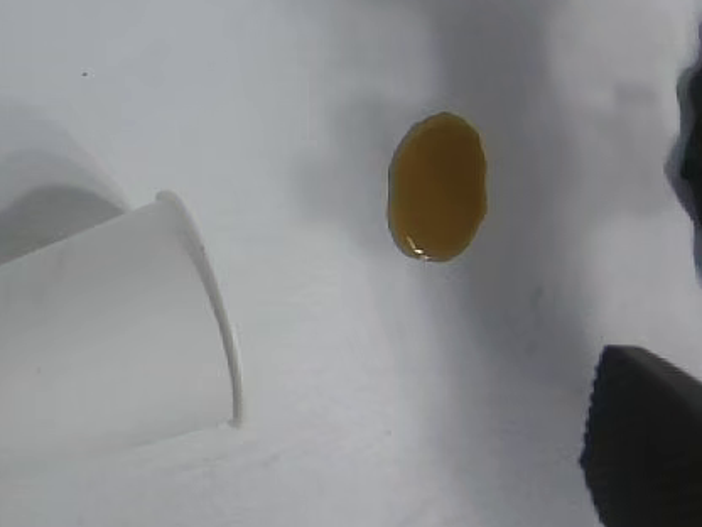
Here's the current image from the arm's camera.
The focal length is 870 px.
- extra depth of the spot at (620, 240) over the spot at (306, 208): 8.1 centimeters.
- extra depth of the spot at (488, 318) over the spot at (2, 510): 9.7 centimeters.
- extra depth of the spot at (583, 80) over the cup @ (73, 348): 17.1 centimeters.
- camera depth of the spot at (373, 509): 33.4 centimeters.
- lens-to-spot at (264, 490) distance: 31.0 centimeters.
